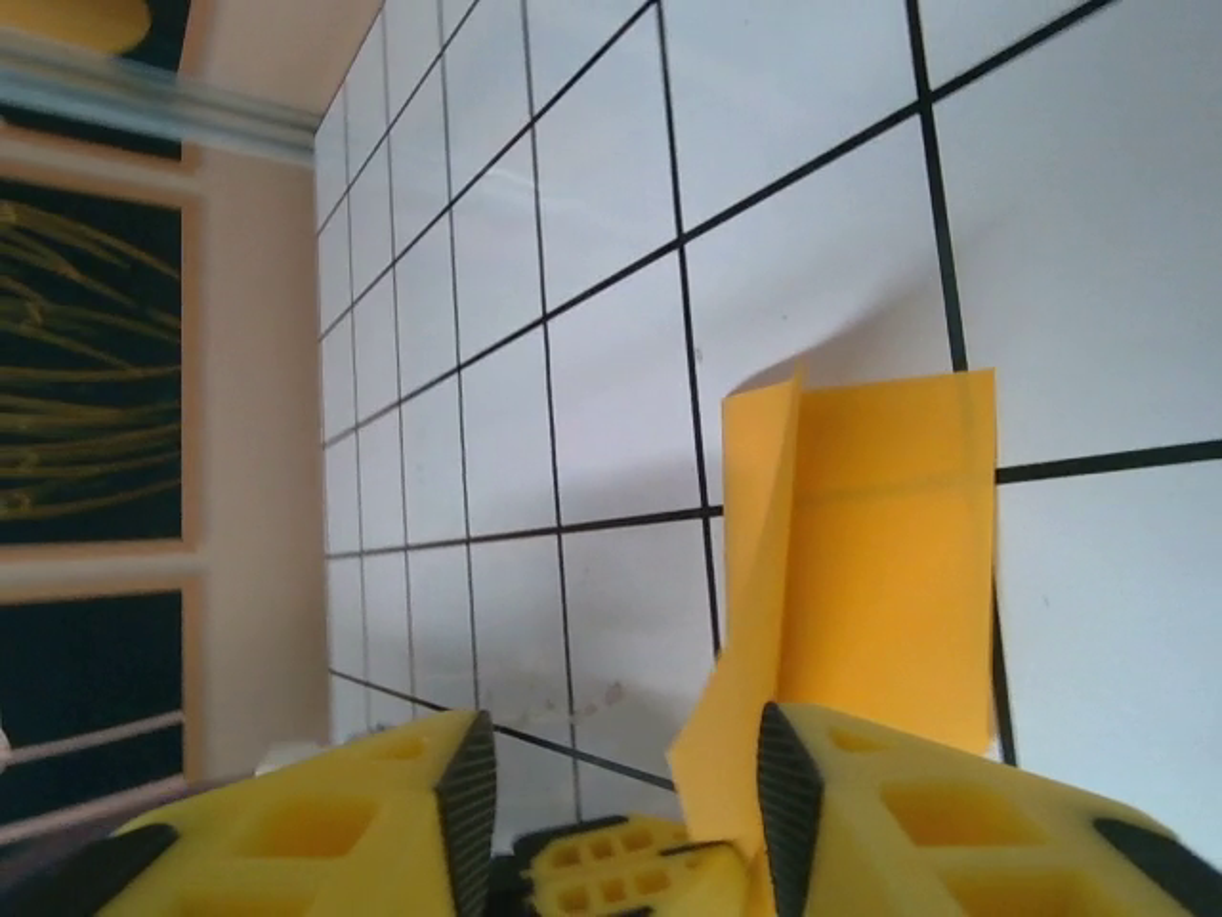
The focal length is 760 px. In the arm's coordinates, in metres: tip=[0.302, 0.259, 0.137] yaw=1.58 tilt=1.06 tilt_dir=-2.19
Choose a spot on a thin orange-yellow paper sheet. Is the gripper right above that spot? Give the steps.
Thin orange-yellow paper sheet: at (860, 488)
Where the gripper would land: (1100, 640)
Gap right in the picture ≈ -0.060 m
Gap up in the picture ≈ 0.036 m
Picture right, in the arm's axes = (cos(yaw), sin(yaw)) = (cos(1.58), sin(1.58)) = (-0.009, 1.000)
Picture up, in the arm's axes = (-sin(yaw), cos(yaw)) = (-1.000, -0.009)
Move = gap right · picture right + gap up · picture up = -0.060 · (-0.009, 1.000) + 0.036 · (-1.000, -0.009) = (-0.035, -0.060) m
New position = tip + move = (0.302, 0.259) + (-0.035, -0.060) = (0.267, 0.199) m
Distance to move = √((-0.035)² + (-0.060)²) = 0.069 m
Lined up (within 0.02 m)? 0.069 ≥ 0.02, so no
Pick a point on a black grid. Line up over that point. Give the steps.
Black grid: at (919, 109)
Where the gripper would land: (1100, 640)
Gap right in the picture ≈ -0.034 m
Gap up in the picture ≈ 0.135 m
Picture right, in the arm's axes = (cos(yaw), sin(yaw)) = (cos(1.58), sin(1.58)) = (-0.009, 1.000)
Picture up, in the arm's axes = (-sin(yaw), cos(yaw)) = (-1.000, -0.009)
Move = gap right · picture right + gap up · picture up = -0.034 · (-0.009, 1.000) + 0.135 · (-1.000, -0.009) = (-0.135, -0.035) m
New position = tip + move = (0.302, 0.259) + (-0.135, -0.035) = (0.167, 0.224) m
Distance to move = √((-0.135)² + (-0.035)²) = 0.139 m
Already lined up (within 0.02 m)? 0.139 ≥ 0.02, so no
